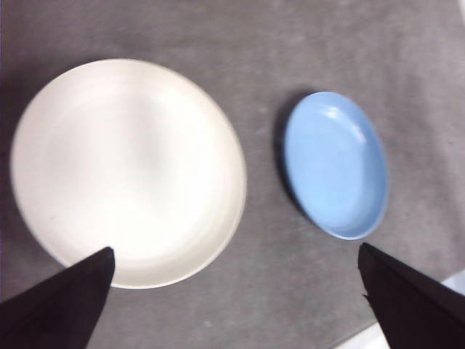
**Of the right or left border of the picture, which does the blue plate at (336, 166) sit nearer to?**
right

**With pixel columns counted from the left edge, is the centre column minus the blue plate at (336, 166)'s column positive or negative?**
negative

